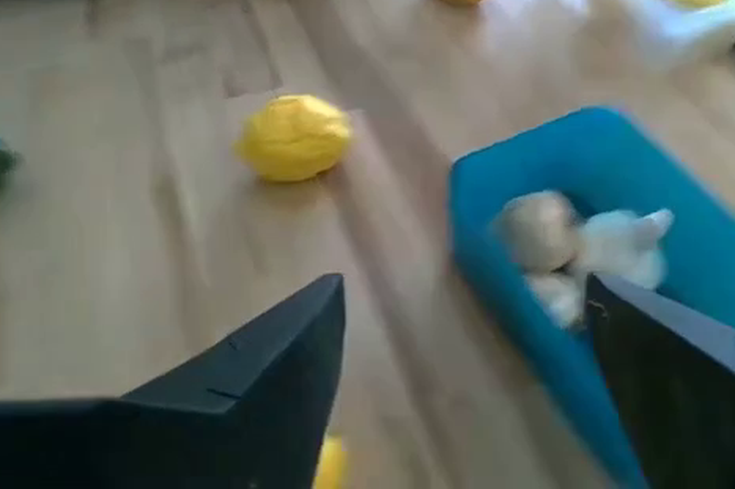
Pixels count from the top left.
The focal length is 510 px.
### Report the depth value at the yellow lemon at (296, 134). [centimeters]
The yellow lemon at (296, 134) is at a depth of 31 cm.

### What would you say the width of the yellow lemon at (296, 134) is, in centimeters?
The yellow lemon at (296, 134) has a width of 7 cm.

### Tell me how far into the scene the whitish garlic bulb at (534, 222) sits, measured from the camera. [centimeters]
The estimated depth of the whitish garlic bulb at (534, 222) from the camera is 27 cm.

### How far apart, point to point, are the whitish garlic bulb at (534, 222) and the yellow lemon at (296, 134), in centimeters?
The Euclidean distance from the whitish garlic bulb at (534, 222) to the yellow lemon at (296, 134) measures 15 cm.

